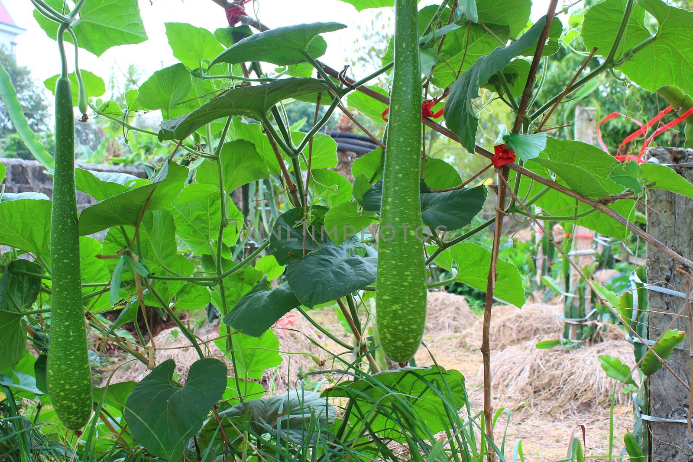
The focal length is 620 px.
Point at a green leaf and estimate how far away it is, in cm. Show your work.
Location: (241, 105)
Edges: (159, 131), (322, 82)
Span in pixels = sqrt((322 - 159)^2 + (131 - 82)^2) = 170 px
Real span: about 27.2 cm
Depth = focal length * real span / span in pixels = 620 * 27.2 / 170 = 99.2 cm
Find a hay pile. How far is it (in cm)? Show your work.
Location: (555, 376)
Edges: (477, 380), (634, 363)
Span in pixels = sqrt((634 - 477)^2 + (380 - 363)^2) = 158 px
Real span: about 86.5 cm
Depth = focal length * real span / span in pixels = 620 * 86.5 / 158 = 339.4 cm
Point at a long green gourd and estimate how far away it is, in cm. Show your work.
Location: (66, 277)
Edges: (61, 27), (72, 429)
Span in pixels = sqrt((72 - 61)^2 + (429 - 27)^2) = 402 px
Real span: about 58.2 cm
Depth = focal length * real span / span in pixels = 620 * 58.2 / 402 = 89.8 cm
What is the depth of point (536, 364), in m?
3.526
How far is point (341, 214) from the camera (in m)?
1.056
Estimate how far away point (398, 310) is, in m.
0.738
